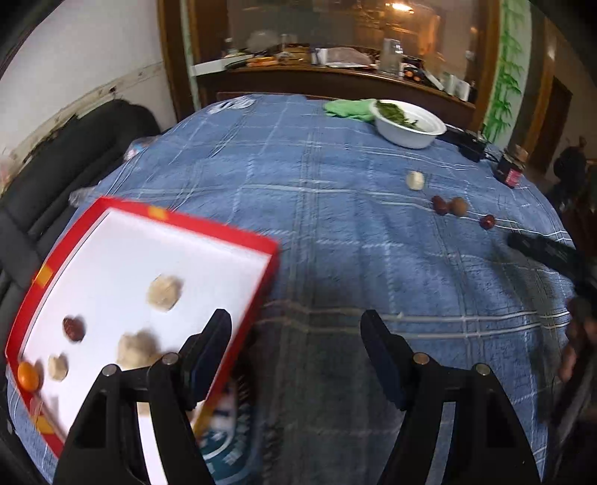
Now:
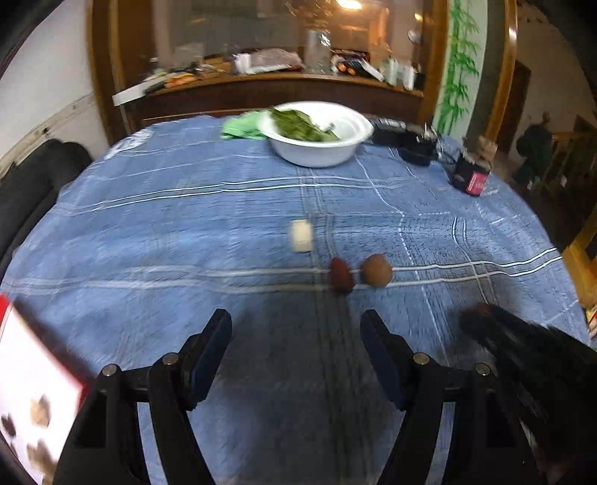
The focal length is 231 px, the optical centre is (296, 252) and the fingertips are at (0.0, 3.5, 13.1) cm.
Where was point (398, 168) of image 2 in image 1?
[460, 159]
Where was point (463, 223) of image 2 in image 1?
[503, 197]
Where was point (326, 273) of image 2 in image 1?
[430, 203]
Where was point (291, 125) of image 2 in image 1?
[390, 115]
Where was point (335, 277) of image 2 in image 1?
[439, 204]
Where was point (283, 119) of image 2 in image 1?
[384, 109]
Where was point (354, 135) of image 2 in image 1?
[433, 130]
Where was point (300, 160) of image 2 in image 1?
[398, 140]
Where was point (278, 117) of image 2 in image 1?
[380, 107]
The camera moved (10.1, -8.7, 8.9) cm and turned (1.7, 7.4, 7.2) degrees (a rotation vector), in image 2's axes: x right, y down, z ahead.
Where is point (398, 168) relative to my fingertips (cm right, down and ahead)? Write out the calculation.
Same point in image 1: (460, 159)
Lens distortion: too large to triangulate
Depth by eye: about 29.2 cm
Right of the camera: about 14.7 cm
Down from the camera: about -12.1 cm
From the fingertips = (right, down, depth) - fingertips = (14.7, -12.1, 29.2) - (0.0, 3.5, 13.1) = (14.7, -15.6, 16.1) cm
Is that point where the fingertips would close? no
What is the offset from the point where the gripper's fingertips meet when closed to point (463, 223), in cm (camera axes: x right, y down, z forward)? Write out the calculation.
Same point in image 1: (503, 197)
Lens distortion: too large to triangulate
Depth by eye: about 21.0 cm
Right of the camera: about 19.1 cm
Down from the camera: about -3.3 cm
From the fingertips = (right, down, depth) - fingertips = (19.1, -3.3, 21.0) - (0.0, 3.5, 13.1) = (19.1, -6.8, 7.9) cm
Is that point where the fingertips would close? no
